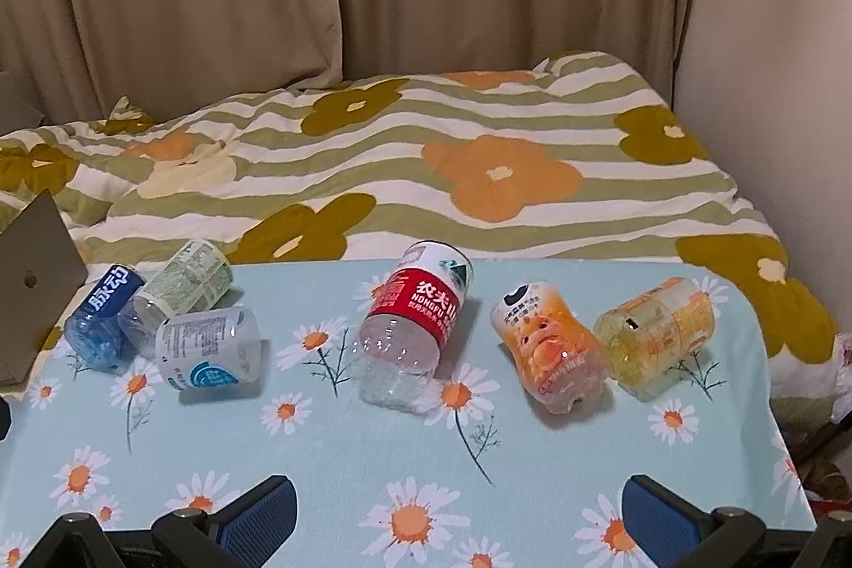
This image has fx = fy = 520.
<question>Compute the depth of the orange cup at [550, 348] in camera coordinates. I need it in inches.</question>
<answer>13.0</answer>
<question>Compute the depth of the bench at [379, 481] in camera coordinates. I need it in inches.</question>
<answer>13.2</answer>
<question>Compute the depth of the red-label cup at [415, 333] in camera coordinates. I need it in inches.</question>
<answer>13.7</answer>
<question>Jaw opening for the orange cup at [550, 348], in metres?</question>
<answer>0.054</answer>
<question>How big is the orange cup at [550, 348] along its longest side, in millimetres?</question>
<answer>92</answer>
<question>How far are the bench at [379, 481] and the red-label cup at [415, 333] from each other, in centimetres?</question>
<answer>10.3</answer>
